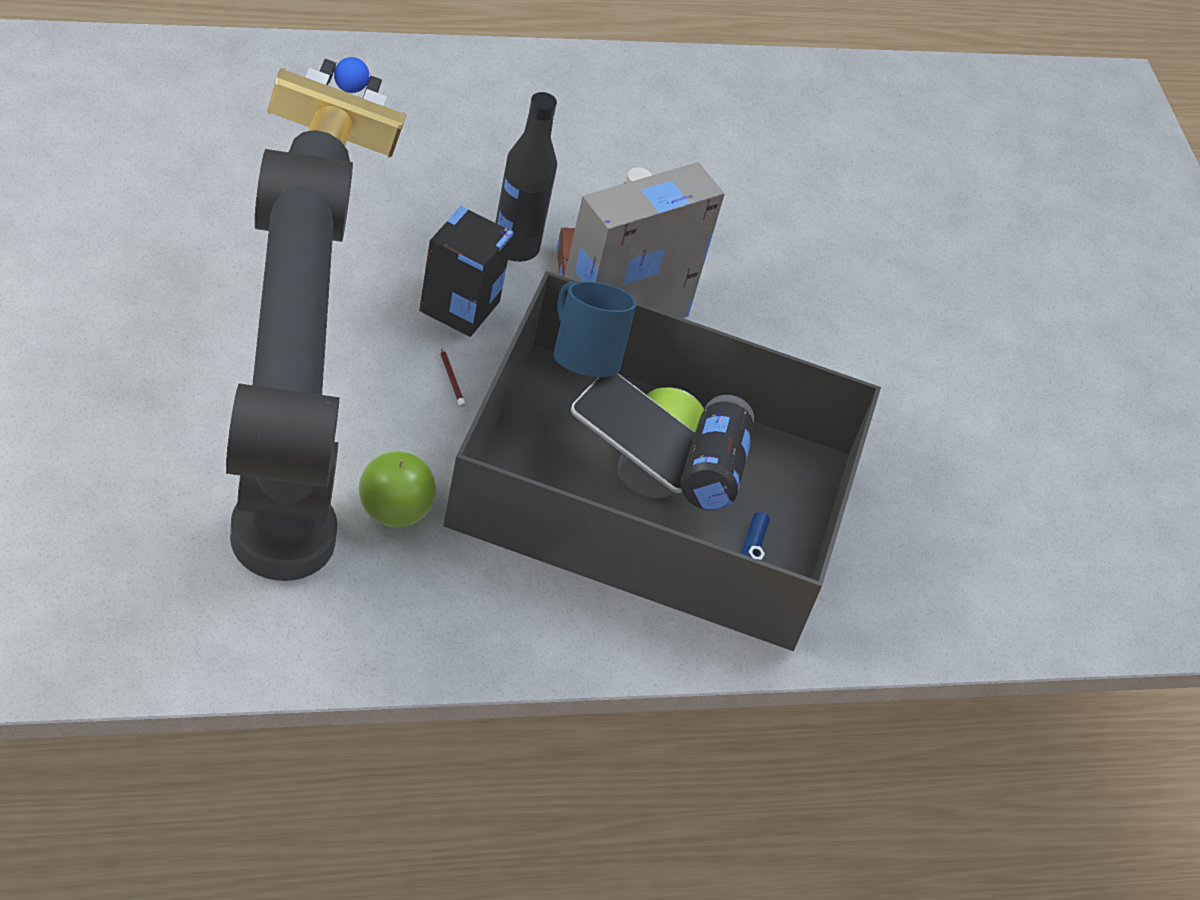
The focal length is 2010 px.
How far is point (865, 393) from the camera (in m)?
2.263
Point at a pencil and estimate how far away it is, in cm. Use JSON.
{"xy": [452, 378], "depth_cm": 230.5}
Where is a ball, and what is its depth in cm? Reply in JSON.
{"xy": [351, 75], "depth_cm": 222.9}
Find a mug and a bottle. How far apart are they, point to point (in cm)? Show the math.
Mug: pixel (593, 327), depth ~ 217.4 cm
Bottle: pixel (529, 180), depth ~ 235.2 cm
Gap in the image plane ~ 19.7 cm
Depth gap = 235.2 - 217.4 = 17.8 cm
Total distance = sqrt(gap in the image plane**2 + depth gap**2) = sqrt(19.7**2 + 17.8**2) = 26.6 cm
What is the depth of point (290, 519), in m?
2.051
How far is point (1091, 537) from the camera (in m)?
2.327
